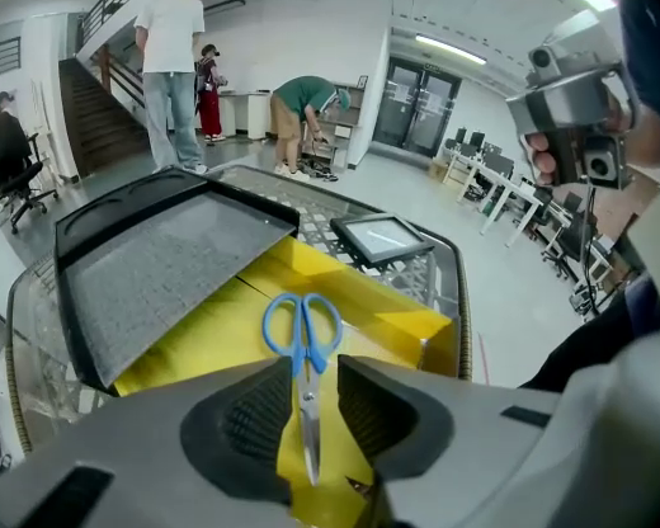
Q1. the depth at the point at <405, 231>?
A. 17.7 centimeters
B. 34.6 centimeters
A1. B

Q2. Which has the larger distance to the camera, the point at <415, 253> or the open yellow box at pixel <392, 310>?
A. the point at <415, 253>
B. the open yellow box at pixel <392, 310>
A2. A

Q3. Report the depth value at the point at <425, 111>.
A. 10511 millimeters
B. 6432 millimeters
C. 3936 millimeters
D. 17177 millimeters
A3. C

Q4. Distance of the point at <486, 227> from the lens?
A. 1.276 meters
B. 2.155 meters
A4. B

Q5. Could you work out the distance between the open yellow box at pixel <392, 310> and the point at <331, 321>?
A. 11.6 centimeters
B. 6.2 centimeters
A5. B

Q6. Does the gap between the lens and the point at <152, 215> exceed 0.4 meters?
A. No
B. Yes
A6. A

